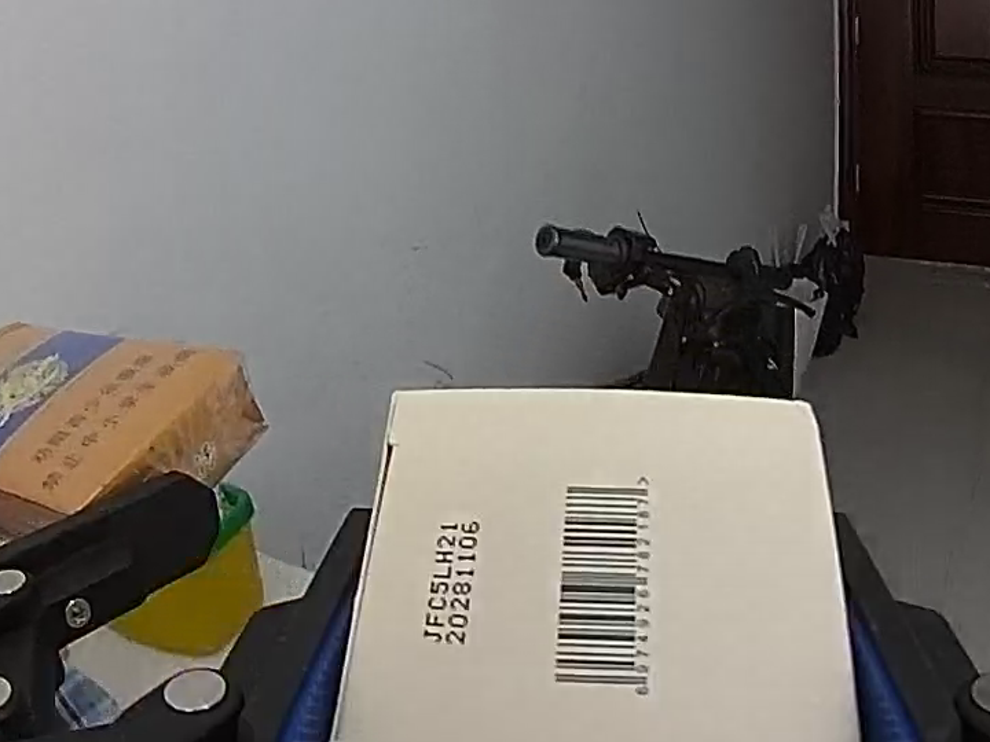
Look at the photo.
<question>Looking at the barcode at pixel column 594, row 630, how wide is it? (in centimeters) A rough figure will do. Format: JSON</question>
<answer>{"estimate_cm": 1}</answer>
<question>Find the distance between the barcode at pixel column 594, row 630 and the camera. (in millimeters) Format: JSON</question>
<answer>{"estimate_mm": 87}</answer>
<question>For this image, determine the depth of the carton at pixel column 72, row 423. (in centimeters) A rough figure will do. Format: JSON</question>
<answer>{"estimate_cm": 14}</answer>
